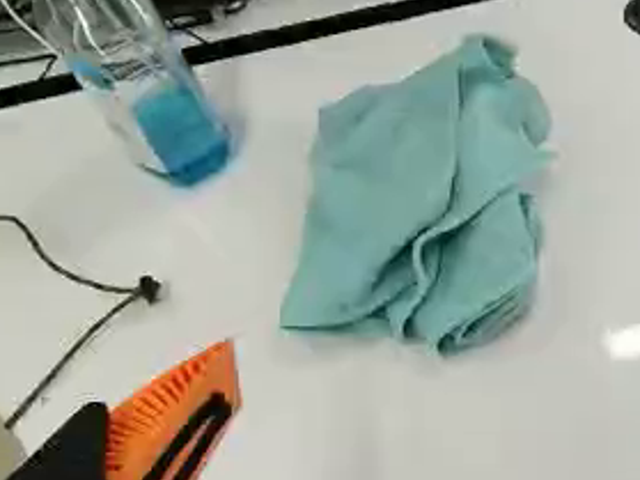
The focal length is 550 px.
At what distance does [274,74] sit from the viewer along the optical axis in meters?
0.530

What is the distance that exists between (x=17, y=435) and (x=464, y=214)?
0.923 feet

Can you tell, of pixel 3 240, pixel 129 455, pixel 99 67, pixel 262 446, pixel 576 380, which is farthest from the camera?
pixel 3 240

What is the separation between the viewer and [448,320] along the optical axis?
28.8 centimetres

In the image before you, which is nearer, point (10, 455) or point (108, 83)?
point (10, 455)

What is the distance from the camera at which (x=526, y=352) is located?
28.8 cm

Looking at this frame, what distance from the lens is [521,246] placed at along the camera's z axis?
0.947 feet

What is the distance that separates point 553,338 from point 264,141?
0.285 meters

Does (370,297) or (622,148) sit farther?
(622,148)

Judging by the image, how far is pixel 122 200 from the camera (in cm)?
46.5

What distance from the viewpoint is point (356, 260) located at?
319mm

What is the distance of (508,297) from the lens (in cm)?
28.2

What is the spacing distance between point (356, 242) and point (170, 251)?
0.152 m

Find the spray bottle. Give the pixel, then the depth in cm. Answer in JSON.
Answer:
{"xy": [108, 17], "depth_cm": 37.8}

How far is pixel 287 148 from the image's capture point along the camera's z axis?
0.456 m

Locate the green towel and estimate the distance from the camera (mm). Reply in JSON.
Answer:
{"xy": [423, 203], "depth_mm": 315}

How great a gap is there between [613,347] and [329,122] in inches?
10.26

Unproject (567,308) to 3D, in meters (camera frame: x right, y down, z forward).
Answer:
(0.142, 0.040, 0.296)

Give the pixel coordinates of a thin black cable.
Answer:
(99,285)

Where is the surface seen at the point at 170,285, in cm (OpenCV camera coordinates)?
(-9.4, 3.0, 39.5)
